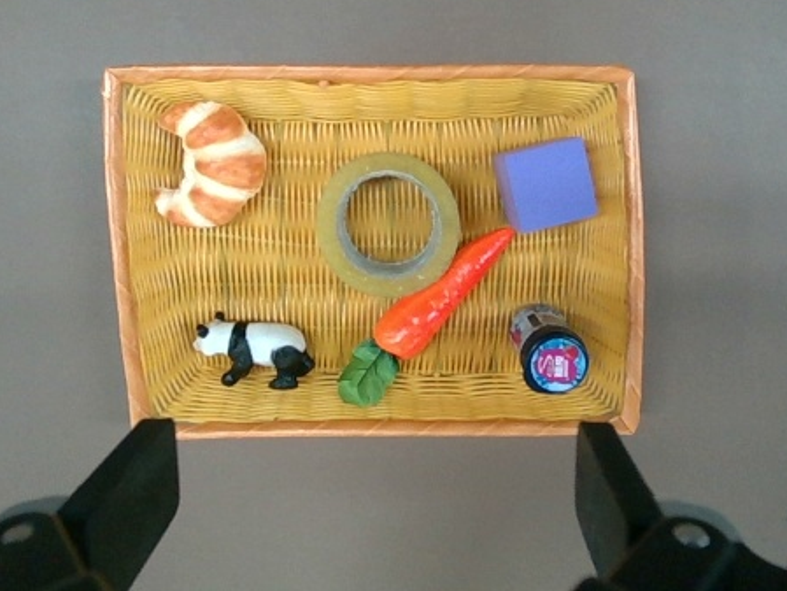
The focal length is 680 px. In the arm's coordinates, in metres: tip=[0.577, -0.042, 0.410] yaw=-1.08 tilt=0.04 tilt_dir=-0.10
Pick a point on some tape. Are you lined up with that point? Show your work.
Tape: at (381, 277)
Where the gripper would land: (396, 254)
Gap right in the picture ≈ -0.012 m
Gap up in the picture ≈ -0.012 m
Picture right, in the arm's axes = (cos(yaw), sin(yaw)) = (cos(-1.08), sin(-1.08)) = (0.471, -0.882)
Picture up, in the arm's axes = (-sin(yaw), cos(yaw)) = (0.882, 0.471)
Move = gap right * picture right + gap up * picture up = -0.012 * (0.471, -0.882) + (-0.012) * (0.882, 0.471) = (-0.016, 0.005) m
New position = tip + move = (0.577, -0.042) + (-0.016, 0.005) = (0.561, -0.037) m
Length of the move = sqrt((-0.016)^2 + 0.005^2) = 0.017 m
Lined up (within 0.02 m)? 0.017 < 0.02, so yes
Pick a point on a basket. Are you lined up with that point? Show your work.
Basket: at (260, 269)
Where the gripper would land: (396, 254)
Gap right in the picture ≈ -0.114 m
Gap up in the picture ≈ -0.010 m
Picture right, in the arm's axes = (cos(yaw), sin(yaw)) = (cos(-1.08), sin(-1.08)) = (0.471, -0.882)
Picture up, in the arm's axes = (-sin(yaw), cos(yaw)) = (0.882, 0.471)
Move = gap right * picture right + gap up * picture up = -0.114 * (0.471, -0.882) + (-0.010) * (0.882, 0.471) = (-0.063, 0.096) m
New position = tip + move = (0.577, -0.042) + (-0.063, 0.096) = (0.514, 0.054) m
Length of the move = sqrt((-0.063)^2 + 0.096^2) = 0.115 m
Lined up (within 0.02 m)? 0.115 >= 0.02, so no
